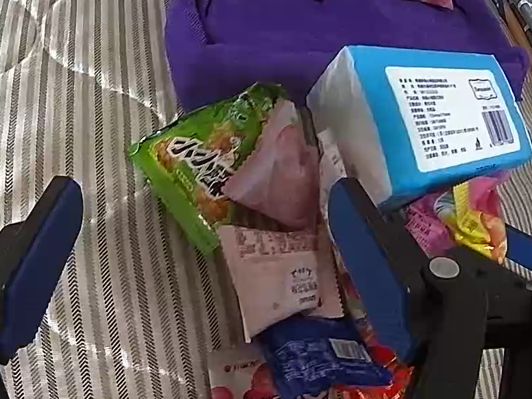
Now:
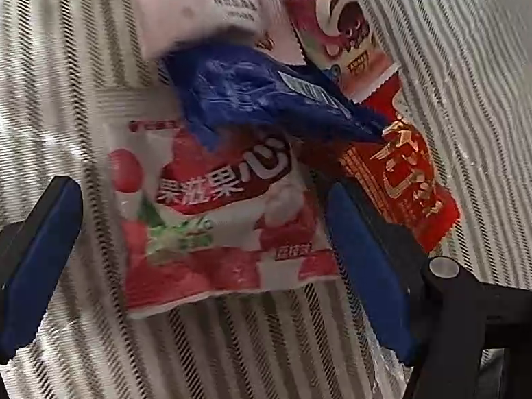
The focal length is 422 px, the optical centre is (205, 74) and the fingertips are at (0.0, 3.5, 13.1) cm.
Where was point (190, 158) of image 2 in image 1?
[263, 387]
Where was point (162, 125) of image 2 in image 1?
[246, 365]
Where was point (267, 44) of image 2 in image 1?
[319, 304]
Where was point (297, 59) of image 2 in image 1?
[338, 312]
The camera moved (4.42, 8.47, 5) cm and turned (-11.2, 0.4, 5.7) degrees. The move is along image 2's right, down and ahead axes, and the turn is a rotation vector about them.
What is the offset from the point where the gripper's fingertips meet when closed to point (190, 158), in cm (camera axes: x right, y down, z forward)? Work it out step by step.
In image 1: (263, 387)
Lens distortion: too large to triangulate
Depth by eye ≈ 12.9 cm
Right of the camera = (x - centre x) * depth / focal length = (190 - 205) * 12.9 / 422 = -0.5 cm
Down from the camera = (y - centre y) * depth / focal length = (158 - 74) * 12.9 / 422 = 2.6 cm
Offset = (right, down, depth) - fingertips = (-0.5, 2.6, 12.9) - (0.0, 3.5, 13.1) = (-0.5, -0.9, -0.2) cm
Between the fingers? yes
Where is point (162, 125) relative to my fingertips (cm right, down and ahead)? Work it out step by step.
In image 1: (246, 365)
Lens distortion: too large to triangulate
Depth by eye ≈ 14.0 cm
Right of the camera = (x - centre x) * depth / focal length = (162 - 205) * 14.0 / 422 = -1.4 cm
Down from the camera = (y - centre y) * depth / focal length = (125 - 74) * 14.0 / 422 = 1.7 cm
Offset = (right, down, depth) - fingertips = (-1.4, 1.7, 14.0) - (0.0, 3.5, 13.1) = (-1.4, -1.8, 0.9) cm
Between the fingers? maybe
